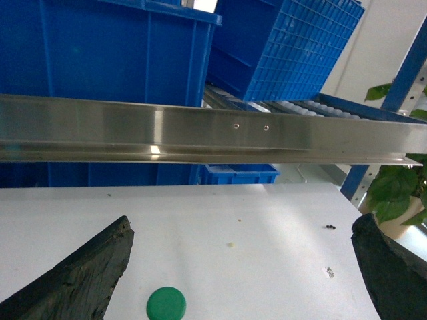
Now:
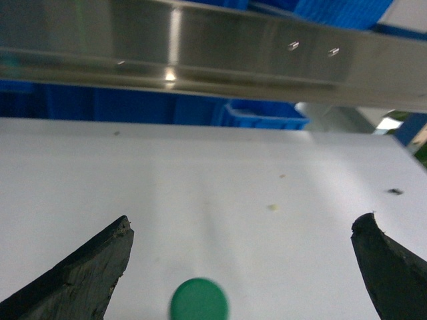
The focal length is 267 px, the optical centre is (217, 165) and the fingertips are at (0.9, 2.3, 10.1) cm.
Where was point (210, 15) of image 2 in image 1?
[176, 110]
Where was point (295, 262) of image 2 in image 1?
[245, 284]
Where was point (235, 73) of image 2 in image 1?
[198, 146]
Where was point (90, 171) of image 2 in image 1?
[86, 225]
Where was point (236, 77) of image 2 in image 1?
[199, 148]
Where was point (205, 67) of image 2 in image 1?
[175, 143]
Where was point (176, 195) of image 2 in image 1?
[154, 239]
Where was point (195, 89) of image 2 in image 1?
[170, 159]
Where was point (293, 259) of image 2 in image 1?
[243, 282]
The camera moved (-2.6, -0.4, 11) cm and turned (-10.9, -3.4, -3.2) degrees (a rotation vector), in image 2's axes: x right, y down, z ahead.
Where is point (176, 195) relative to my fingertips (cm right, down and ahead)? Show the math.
Match in image 1: (154, 239)
Lens distortion: small, but the shift is too small to rely on once the turn is undone
Depth ≈ 31.3 cm
Right of the camera = (x − centre x) × depth ÷ focal length = (176 − 217) × 31.3 ÷ 267 = -4.8 cm
Down from the camera = (y − centre y) × depth ÷ focal length = (195 − 165) × 31.3 ÷ 267 = 3.5 cm
Offset = (right, down, depth) − fingertips = (-4.8, 3.5, 31.3) − (0.9, 2.3, 10.1) = (-5.7, 1.2, 21.2) cm
Between the fingers? no
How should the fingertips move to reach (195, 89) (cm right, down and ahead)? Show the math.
Match in image 1: (170, 159)
Lens distortion: small, but the shift is too small to rely on once the turn is undone
Depth ≈ 33.1 cm
Right of the camera = (x − centre x) × depth ÷ focal length = (195 − 217) × 33.1 ÷ 267 = -2.7 cm
Down from the camera = (y − centre y) × depth ÷ focal length = (89 − 165) × 33.1 ÷ 267 = -9.4 cm
Offset = (right, down, depth) − fingertips = (-2.7, -9.4, 33.1) − (0.9, 2.3, 10.1) = (-3.6, -11.7, 23.0) cm
Between the fingers? no
